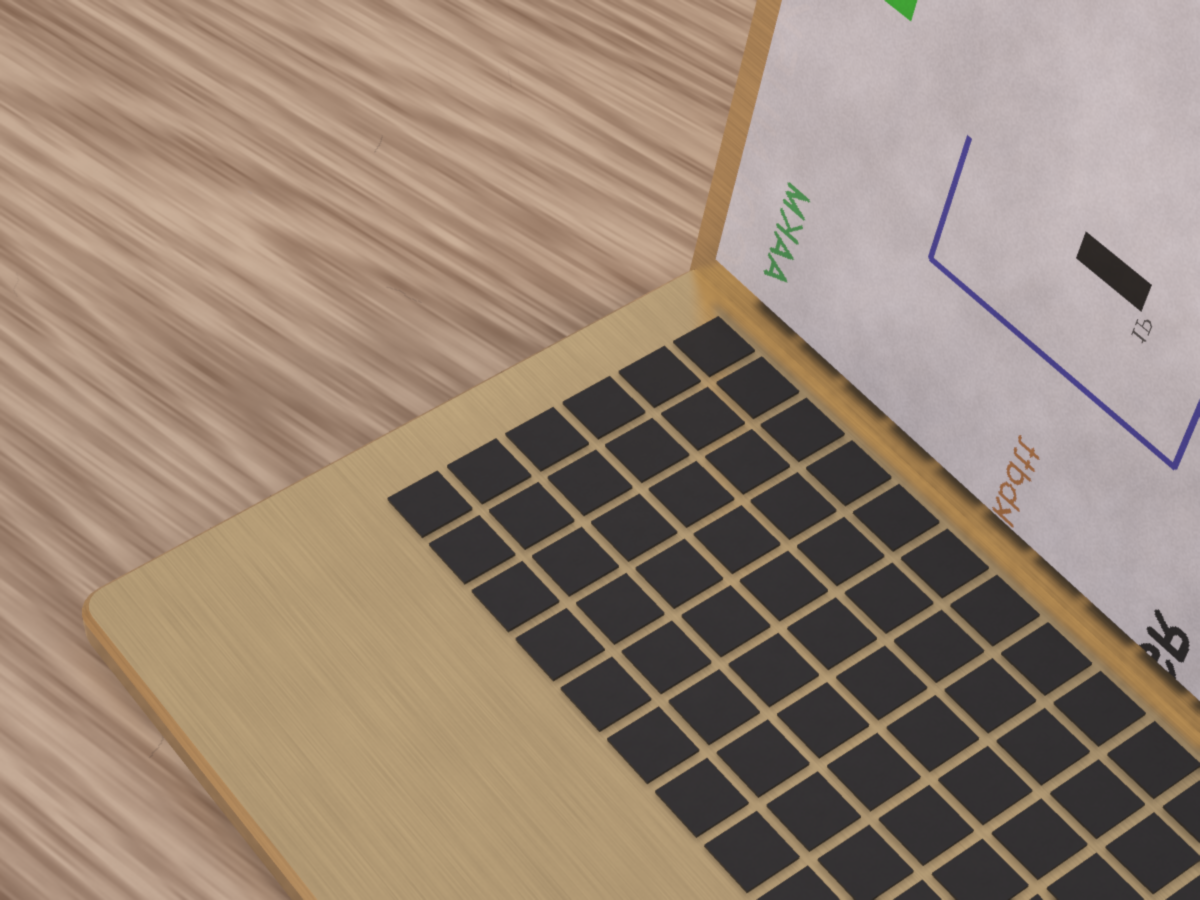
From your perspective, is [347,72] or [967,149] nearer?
[967,149]

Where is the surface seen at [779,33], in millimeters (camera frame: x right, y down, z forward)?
(47, -108, 712)

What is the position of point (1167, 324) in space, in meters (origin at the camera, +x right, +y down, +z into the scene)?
(0.132, -0.029, 0.635)

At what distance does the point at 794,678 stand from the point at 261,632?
0.134 m

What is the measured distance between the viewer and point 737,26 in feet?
2.824

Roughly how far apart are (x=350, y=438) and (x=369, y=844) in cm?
13.9

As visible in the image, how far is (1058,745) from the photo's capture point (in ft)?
2.185

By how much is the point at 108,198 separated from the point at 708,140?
0.180m

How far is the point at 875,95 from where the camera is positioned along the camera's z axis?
0.690m

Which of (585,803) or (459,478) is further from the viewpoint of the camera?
(459,478)

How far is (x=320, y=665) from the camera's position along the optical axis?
2.232 feet

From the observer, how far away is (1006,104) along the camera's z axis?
65.5 centimetres

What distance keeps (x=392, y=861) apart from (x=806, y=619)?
0.124 m

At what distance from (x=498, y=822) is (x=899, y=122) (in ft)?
0.658

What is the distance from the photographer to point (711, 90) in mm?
841

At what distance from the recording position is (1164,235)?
0.628 metres

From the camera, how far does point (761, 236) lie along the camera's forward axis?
0.744 meters

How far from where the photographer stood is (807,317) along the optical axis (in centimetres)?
74.0

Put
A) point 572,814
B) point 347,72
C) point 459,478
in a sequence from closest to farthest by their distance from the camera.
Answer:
point 572,814
point 459,478
point 347,72

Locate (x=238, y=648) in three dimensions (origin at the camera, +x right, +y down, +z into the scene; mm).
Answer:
(-90, 50, 683)

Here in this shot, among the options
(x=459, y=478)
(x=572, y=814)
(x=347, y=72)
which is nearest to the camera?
(x=572, y=814)

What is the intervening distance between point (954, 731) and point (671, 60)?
0.270 meters

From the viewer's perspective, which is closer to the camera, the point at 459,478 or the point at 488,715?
the point at 488,715
